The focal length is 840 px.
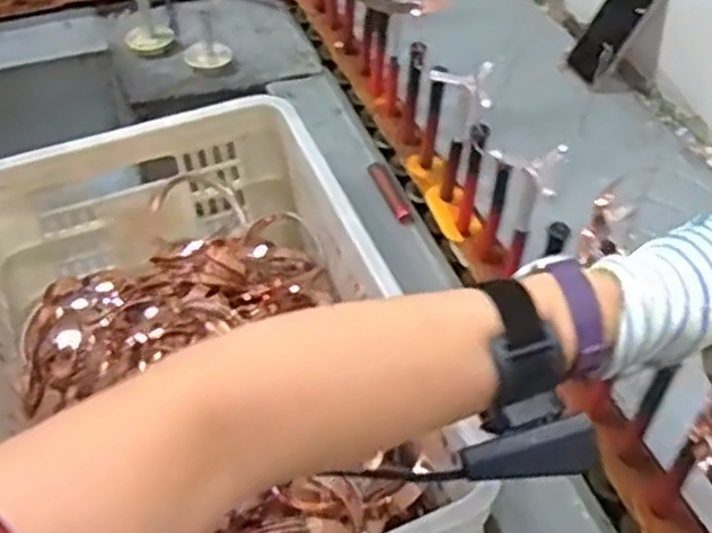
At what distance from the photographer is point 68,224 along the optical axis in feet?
3.05

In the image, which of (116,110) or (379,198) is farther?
(116,110)

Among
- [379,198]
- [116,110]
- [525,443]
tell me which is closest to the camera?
[525,443]

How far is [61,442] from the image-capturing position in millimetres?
326

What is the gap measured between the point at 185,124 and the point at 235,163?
0.268ft

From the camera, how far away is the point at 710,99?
1.08m

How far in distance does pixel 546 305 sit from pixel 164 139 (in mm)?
594

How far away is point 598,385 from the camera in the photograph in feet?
2.39

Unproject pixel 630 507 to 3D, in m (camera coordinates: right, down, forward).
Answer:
(0.230, 0.199, 0.712)

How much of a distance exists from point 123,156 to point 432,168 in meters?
0.35

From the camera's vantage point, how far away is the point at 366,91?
43.16 inches

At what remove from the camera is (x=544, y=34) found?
48.53 inches

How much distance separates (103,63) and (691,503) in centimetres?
90.7

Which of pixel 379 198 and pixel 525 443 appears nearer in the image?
pixel 525 443

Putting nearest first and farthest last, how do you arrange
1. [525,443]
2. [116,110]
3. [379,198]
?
1. [525,443]
2. [379,198]
3. [116,110]

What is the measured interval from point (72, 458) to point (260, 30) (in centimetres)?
95.9

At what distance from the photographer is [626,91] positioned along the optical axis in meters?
1.15

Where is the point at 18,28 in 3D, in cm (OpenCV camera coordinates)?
(-46.7, -33.5, 116.7)

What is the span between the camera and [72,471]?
0.32m

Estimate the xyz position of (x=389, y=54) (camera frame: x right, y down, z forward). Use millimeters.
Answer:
(42, -258, 994)

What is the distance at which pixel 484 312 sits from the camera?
16.12 inches

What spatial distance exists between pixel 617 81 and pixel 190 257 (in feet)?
2.19
